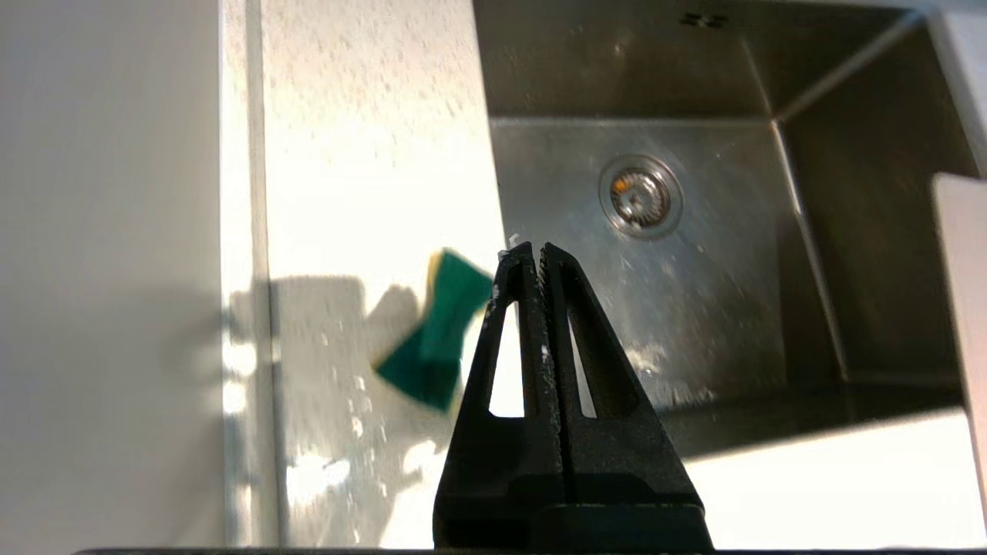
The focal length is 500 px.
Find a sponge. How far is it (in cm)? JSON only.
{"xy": [436, 339], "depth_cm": 30.0}
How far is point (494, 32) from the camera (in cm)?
48.3
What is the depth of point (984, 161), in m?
0.493
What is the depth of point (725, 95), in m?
0.632
